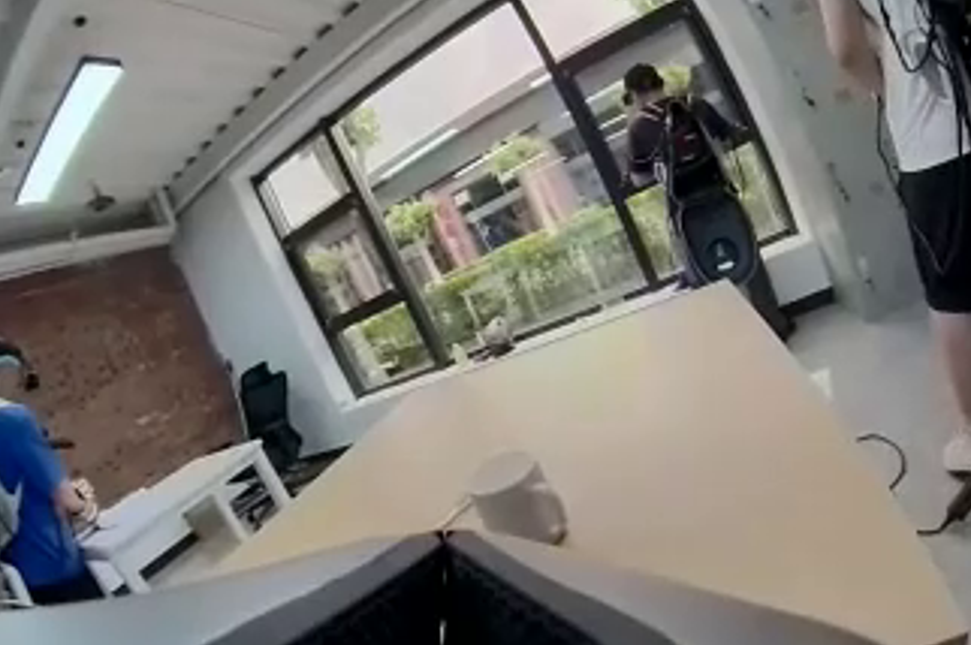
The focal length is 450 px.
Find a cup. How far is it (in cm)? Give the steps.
Position in the image: (514, 498)
Opposite edges: (471, 497), (556, 497)
Size in the image = 556 − 471 = 85 px
True size ≈ 8.4 cm
Depth = focal length × true size ÷ size in the image = 450 × 8.4 ÷ 85 = 44.5 cm
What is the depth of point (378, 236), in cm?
324.0
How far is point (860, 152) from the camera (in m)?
1.498
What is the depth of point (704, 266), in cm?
187.8
